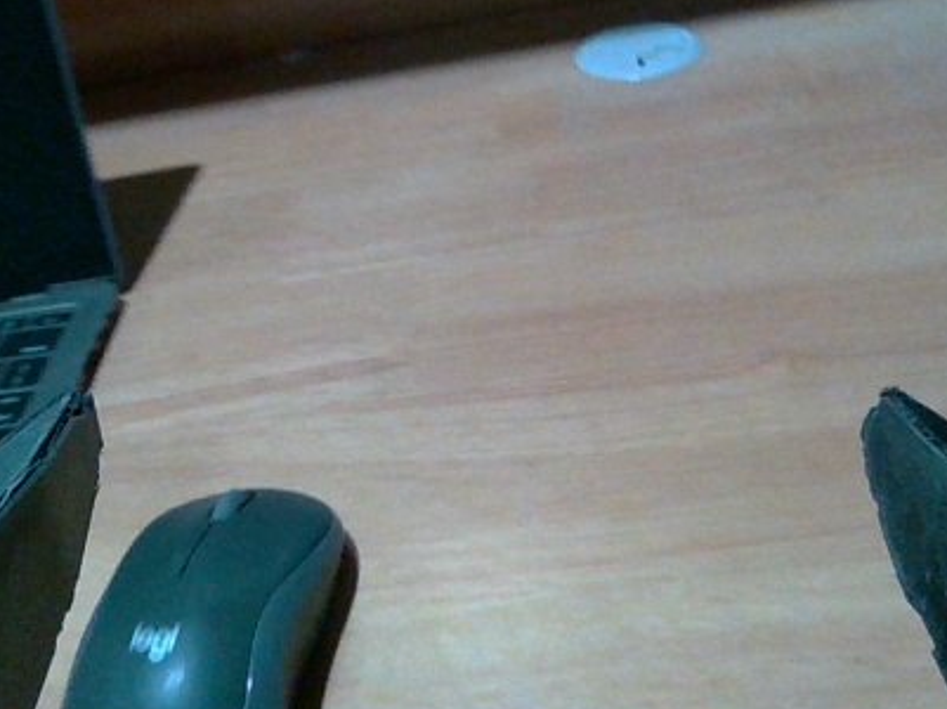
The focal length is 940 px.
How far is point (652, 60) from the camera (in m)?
0.485
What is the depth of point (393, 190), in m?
0.428
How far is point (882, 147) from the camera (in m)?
0.381
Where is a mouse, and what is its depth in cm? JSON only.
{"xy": [211, 613], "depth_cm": 21.0}
